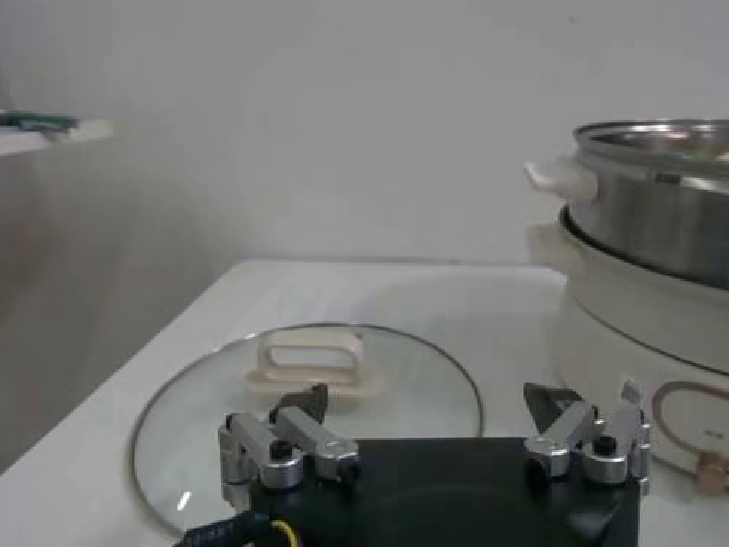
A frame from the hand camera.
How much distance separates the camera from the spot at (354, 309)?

Close to 0.599 meters.

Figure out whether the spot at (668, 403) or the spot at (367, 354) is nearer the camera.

The spot at (668, 403), it seems.

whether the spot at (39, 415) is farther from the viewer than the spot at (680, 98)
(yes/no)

yes

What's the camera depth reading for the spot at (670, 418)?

I'd estimate 0.315 meters.

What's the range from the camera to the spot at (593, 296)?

Depth: 0.352 meters.

